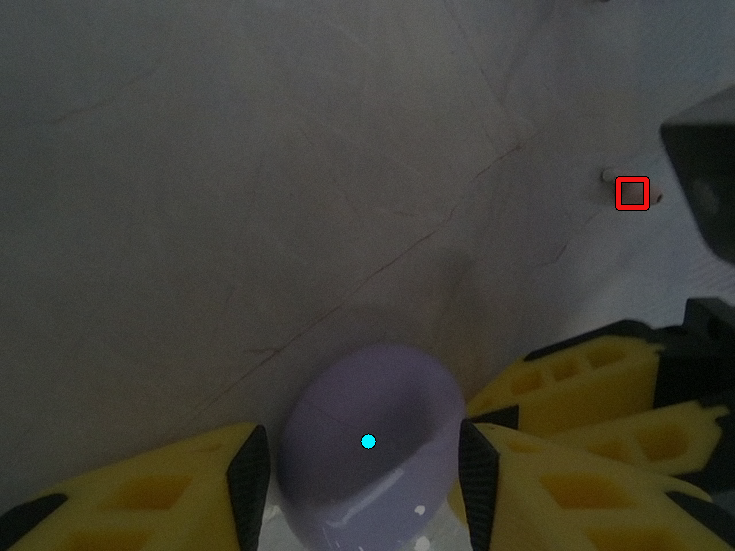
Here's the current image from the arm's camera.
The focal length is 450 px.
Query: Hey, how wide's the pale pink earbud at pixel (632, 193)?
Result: roughly 0.5 in
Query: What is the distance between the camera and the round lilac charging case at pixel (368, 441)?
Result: roughly 3.6 in
